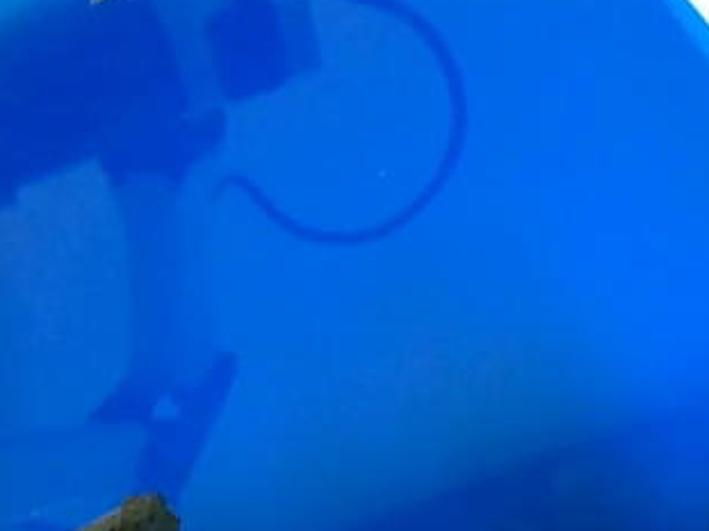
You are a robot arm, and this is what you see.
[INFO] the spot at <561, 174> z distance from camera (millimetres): 184
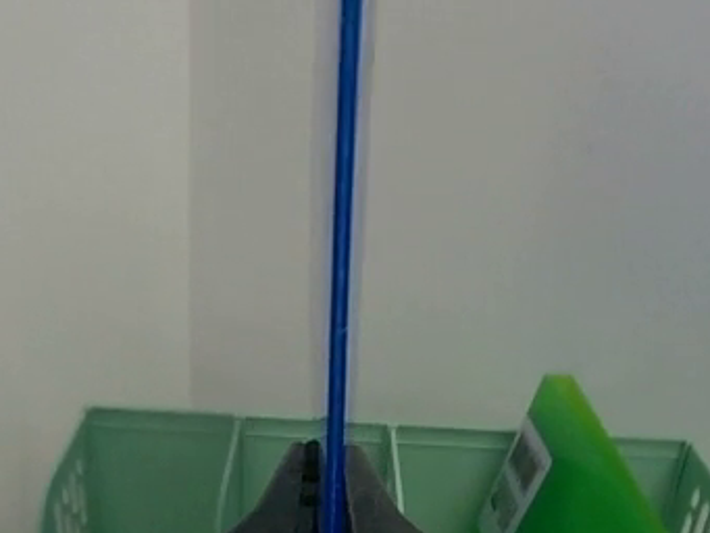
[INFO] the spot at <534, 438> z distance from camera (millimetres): 397
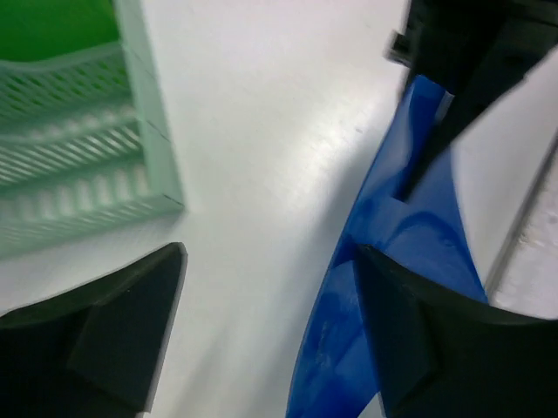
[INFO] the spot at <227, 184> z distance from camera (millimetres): 408
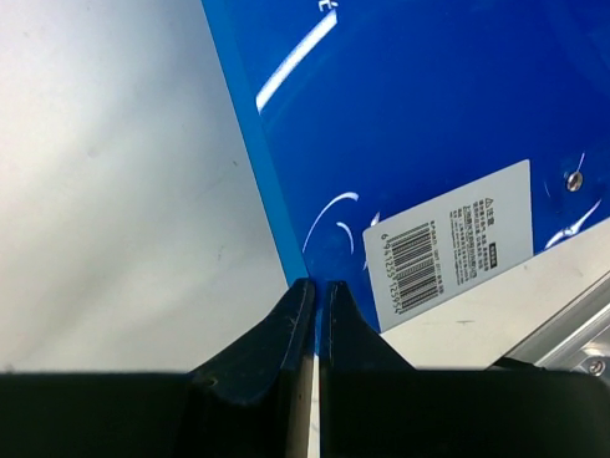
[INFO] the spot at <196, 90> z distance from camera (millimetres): 216
